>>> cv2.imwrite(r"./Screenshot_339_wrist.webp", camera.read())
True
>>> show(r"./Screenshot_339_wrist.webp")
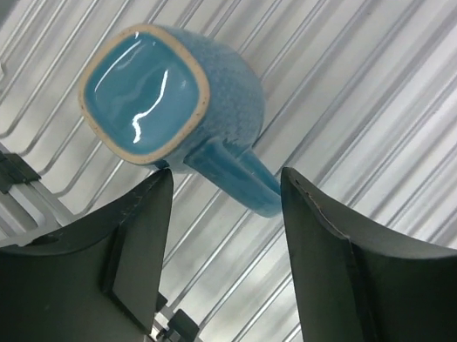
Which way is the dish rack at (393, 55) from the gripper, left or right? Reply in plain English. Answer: For the dish rack at (393, 55), it's right.
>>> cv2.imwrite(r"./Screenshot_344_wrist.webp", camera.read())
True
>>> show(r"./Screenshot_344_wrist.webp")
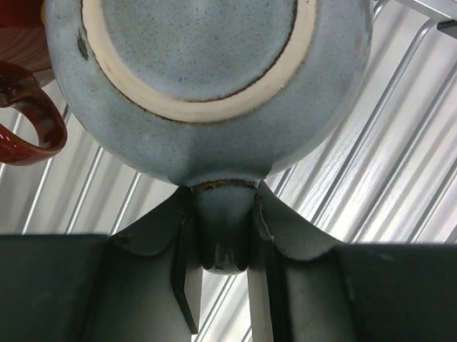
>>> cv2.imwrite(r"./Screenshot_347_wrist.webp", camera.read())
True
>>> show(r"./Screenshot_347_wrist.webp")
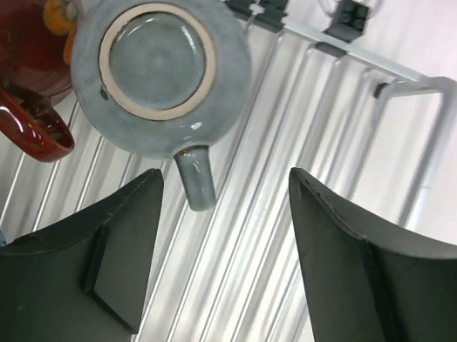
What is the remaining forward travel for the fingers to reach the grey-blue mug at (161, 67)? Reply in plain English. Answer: 42 mm along the approach axis.
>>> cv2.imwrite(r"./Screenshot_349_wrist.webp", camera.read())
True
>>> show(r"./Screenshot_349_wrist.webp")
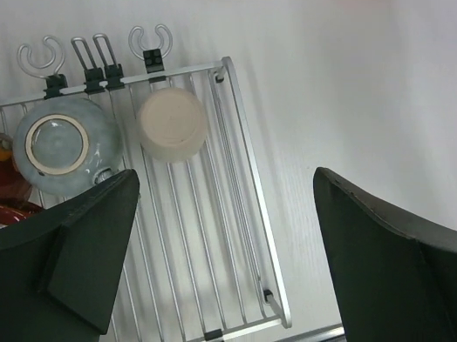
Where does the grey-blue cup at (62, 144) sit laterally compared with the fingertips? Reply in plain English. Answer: 142 mm to the left, roughly.
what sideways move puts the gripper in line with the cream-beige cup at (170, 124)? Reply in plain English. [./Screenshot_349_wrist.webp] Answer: Maybe 46 mm to the left.
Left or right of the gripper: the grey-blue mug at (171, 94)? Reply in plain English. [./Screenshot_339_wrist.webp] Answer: Left, as far as I can tell.
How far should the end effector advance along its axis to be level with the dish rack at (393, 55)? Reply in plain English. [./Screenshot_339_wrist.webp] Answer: Roughly 122 mm ahead of the tips.
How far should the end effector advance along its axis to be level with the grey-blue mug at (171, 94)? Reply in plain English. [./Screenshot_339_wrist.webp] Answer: Around 13 mm to go.
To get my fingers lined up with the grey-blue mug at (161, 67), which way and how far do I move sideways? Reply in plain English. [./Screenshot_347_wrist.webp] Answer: I'd say 29 mm to the left.
